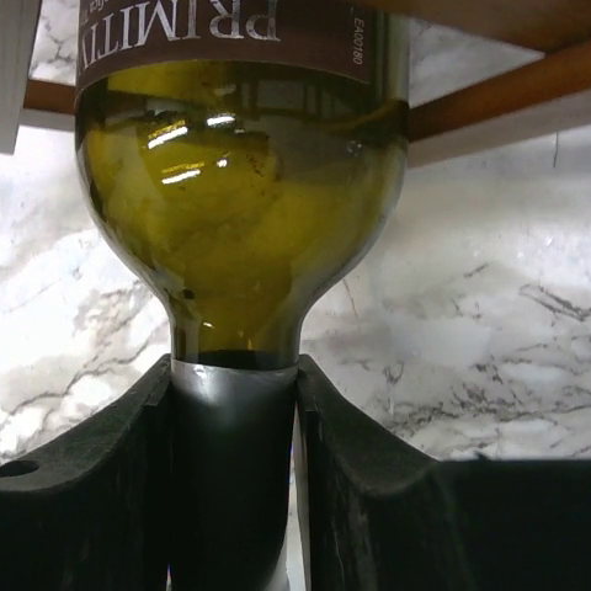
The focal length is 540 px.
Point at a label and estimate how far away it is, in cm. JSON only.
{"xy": [308, 33], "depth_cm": 10.3}
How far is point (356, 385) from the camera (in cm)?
19.5
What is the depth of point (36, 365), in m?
0.248
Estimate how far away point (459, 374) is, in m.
0.182
